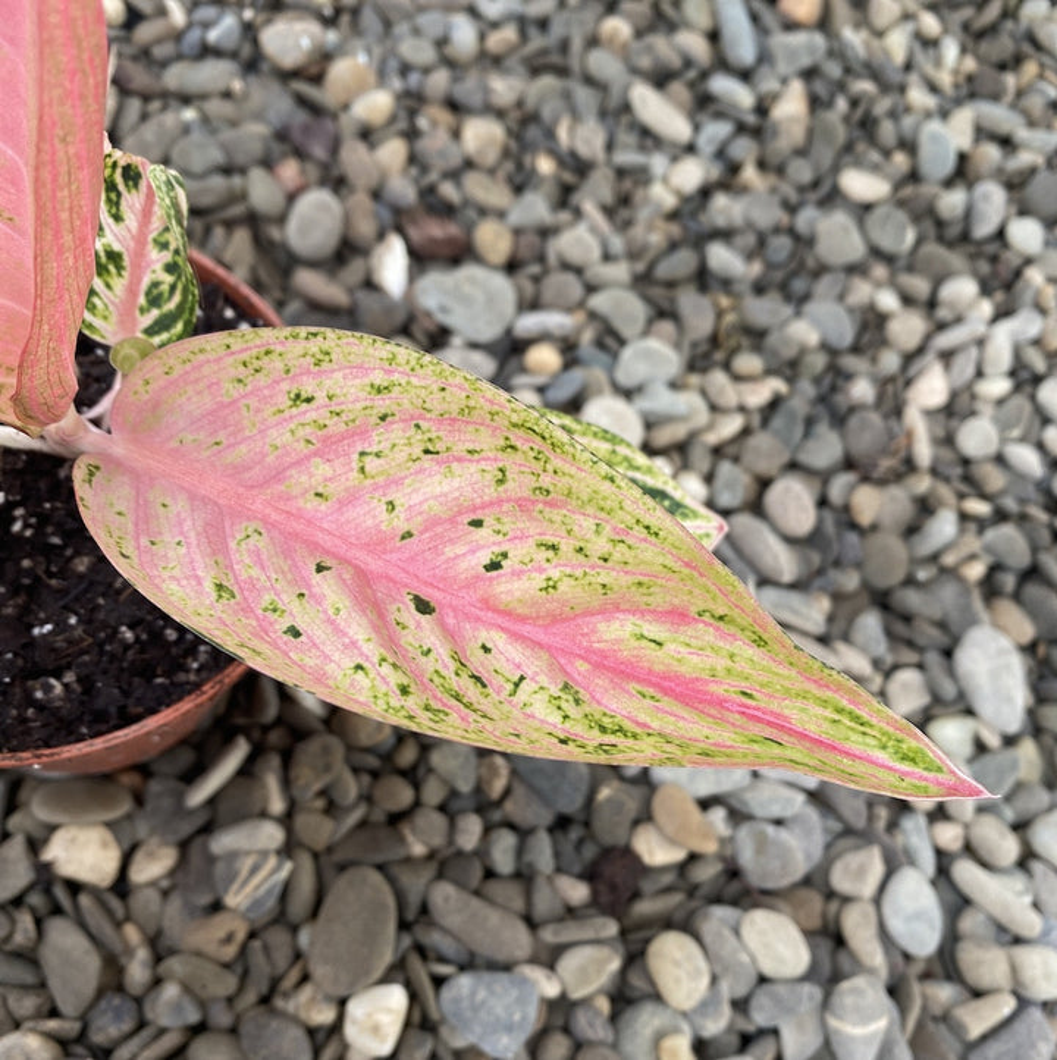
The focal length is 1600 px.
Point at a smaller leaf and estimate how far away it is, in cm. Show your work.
Location: (141, 256)
Endpoints: (138, 157), (141, 336)
Apparent span = √((141 − 138)² + (336 − 157)²) = 179 px
Physical span ≈ 3.5 cm
Distance = focal length × physical span / apparent span = 1600 × 3.5 / 179 = 31.3 cm
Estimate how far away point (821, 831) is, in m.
0.423
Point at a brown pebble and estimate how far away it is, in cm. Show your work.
Location: (615, 878)
Endpoints: (607, 912), (624, 847)
Apparent span = √((624 − 607)² + (912 − 847)²) = 67 px
Physical span ≈ 1.7 cm
Distance = focal length × physical span / apparent span = 1600 × 1.7 / 67 = 40.6 cm
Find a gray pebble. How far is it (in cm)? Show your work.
Location: (353, 933)
Endpoints: (335, 996), (372, 868)
Apparent span = √((372 − 335)² + (996 − 868)²) = 133 px
Physical span ≈ 3.2 cm
Distance = focal length × physical span / apparent span = 1600 × 3.2 / 133 = 38.5 cm
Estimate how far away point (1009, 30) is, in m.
0.541
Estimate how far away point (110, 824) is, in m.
0.385
